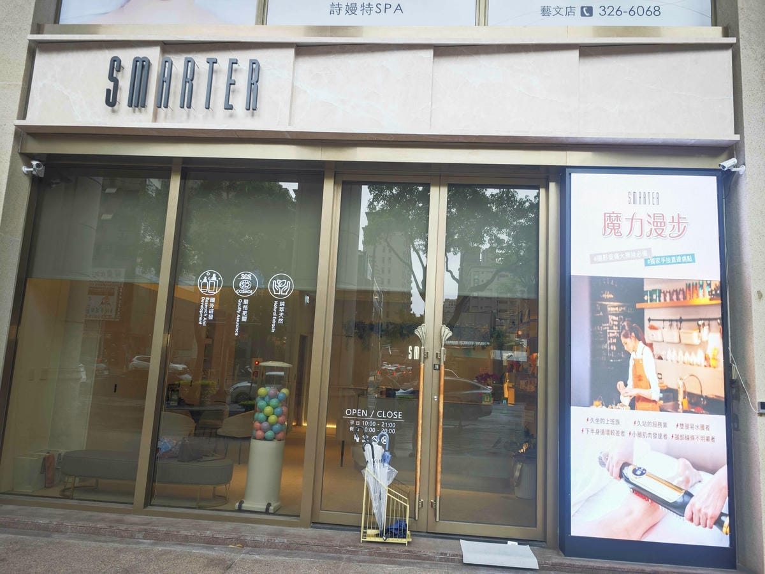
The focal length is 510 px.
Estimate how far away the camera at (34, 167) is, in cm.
449.0
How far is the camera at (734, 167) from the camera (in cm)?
397.2
